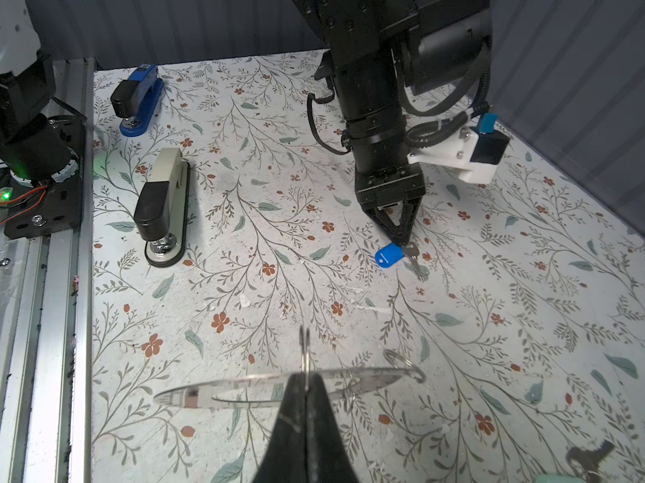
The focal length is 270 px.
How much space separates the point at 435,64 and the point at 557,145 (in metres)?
0.45

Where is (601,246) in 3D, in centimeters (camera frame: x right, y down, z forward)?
(39.1, 0.7, 40.7)

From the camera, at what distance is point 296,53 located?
61.7 cm

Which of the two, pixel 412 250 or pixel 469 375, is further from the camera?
pixel 412 250

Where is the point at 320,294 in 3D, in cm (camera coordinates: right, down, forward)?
(-0.3, 5.5, 30.6)

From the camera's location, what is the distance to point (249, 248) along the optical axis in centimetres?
32.3

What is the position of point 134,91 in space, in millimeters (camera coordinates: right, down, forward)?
(-283, -212, 386)

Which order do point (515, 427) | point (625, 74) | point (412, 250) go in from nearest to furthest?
point (515, 427) < point (412, 250) < point (625, 74)

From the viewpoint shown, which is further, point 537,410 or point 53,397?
point 537,410

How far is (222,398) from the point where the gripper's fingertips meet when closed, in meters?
0.18

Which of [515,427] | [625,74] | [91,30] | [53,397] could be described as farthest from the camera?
[91,30]

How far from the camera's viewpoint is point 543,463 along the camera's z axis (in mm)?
252

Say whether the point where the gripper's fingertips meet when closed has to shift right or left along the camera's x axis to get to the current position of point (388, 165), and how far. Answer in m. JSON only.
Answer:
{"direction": "right", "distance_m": 0.073}

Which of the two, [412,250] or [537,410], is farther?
[412,250]

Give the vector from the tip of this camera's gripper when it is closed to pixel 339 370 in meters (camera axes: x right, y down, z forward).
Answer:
(0.021, 0.065, 0.163)

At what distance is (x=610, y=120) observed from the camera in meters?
0.45

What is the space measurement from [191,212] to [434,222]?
1.073 ft

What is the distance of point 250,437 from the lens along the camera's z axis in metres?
0.23

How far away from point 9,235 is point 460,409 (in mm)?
500

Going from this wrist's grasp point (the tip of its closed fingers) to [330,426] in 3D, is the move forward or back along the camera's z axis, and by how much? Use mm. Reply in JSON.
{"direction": "back", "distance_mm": 25}

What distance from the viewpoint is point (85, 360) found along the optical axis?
0.24 meters

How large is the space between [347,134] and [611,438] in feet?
1.20

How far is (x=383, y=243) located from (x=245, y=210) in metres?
0.18

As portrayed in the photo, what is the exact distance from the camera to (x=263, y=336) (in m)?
0.27

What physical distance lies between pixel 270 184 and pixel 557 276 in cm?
39.3

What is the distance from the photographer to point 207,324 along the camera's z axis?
27.0cm

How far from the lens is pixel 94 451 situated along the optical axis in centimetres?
20.7
